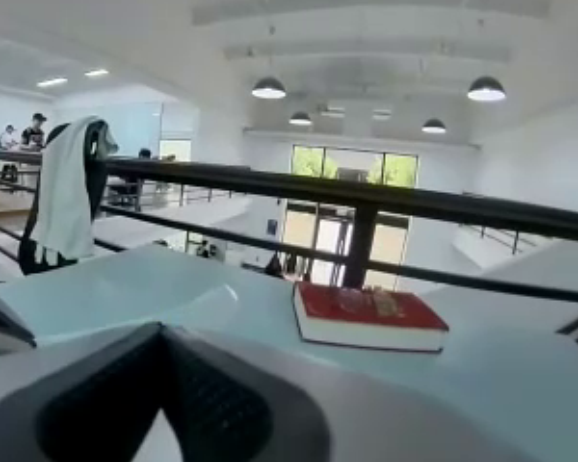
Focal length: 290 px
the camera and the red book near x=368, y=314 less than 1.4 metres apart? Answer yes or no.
Yes.
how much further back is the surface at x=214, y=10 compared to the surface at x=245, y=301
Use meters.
3.14 metres.
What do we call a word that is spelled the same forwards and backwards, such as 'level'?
A word spelled the same in both directions is called a palindrome.
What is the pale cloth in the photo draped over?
The pale cloth is draped over the back of a black chair.
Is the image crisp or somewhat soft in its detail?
Somewhat soft and blurry
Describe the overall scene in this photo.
A gripper is held over a pale, glossy table with a thick red book on it, beside a dark railing. Beyond the railing is a bright, white-walled open space with dome-shaped hanging lamps and tall windows showing greenery. A cloth hangs on a chair at the left, and a few people are visible in the background.
